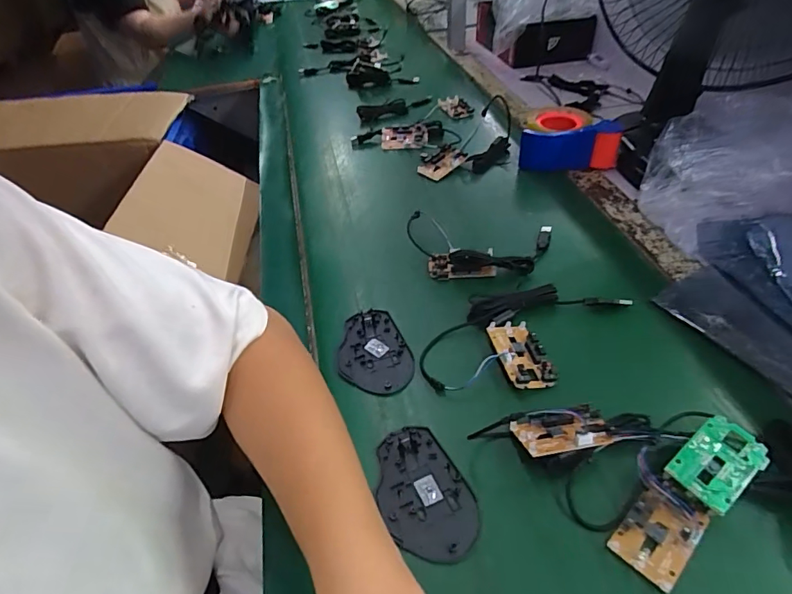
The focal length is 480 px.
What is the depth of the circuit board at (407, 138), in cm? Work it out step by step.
Edges: (380, 140), (428, 135)
True span ≈ 8.4 cm
Span in pixels = √((428 − 380)² + (140 − 135)²) = 48 px
Depth = focal length × true span ÷ span in pixels = 480 × 8.4 ÷ 48 = 84.0 cm
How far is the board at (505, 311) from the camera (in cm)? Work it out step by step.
Edges: (437, 393), (627, 299)
True span ≈ 21.7 cm
Span in pixels = √((627 − 437)² + (393 − 299)²) = 212 px
Depth = focal length × true span ÷ span in pixels = 480 × 21.7 ÷ 212 = 49.1 cm
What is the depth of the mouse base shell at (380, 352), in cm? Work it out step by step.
Edges: (375, 309), (375, 395)
True span ≈ 8.8 cm
Span in pixels = 395 − 309 = 86 px
Depth = focal length × true span ÷ span in pixels = 480 × 8.8 ÷ 86 = 49.1 cm
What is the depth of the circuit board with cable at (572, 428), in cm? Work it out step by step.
Edges: (467, 439), (647, 417)
True span ≈ 15.0 cm
Span in pixels = √((647 − 467)² + (439 − 417)²) = 181 px
Depth = focal length × true span ÷ span in pixels = 480 × 15.0 ÷ 181 = 39.8 cm
